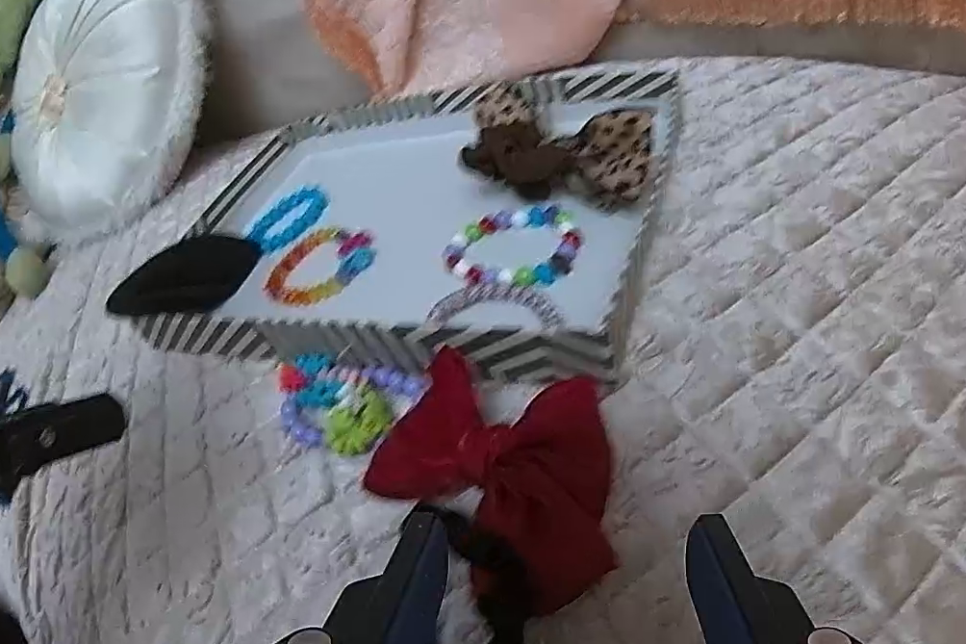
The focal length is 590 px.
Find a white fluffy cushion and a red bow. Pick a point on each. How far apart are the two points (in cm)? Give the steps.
White fluffy cushion: pixel (111, 66), depth ≈ 42.7 cm
Red bow: pixel (544, 471), depth ≈ 18.9 cm
Gap in the image plane ≈ 58.7 cm
Depth gap = 42.7 - 18.9 = 23.8 cm
Total distance = √(gap in the image plane² + depth gap²) = √(58.7² + 23.8²) = 63.3 cm
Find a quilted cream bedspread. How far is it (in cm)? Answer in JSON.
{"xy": [928, 345], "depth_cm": 21.3}
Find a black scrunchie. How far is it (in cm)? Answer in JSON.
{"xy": [506, 605], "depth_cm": 16.2}
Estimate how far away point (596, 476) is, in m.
0.18
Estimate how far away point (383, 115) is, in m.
0.41
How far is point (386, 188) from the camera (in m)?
0.38
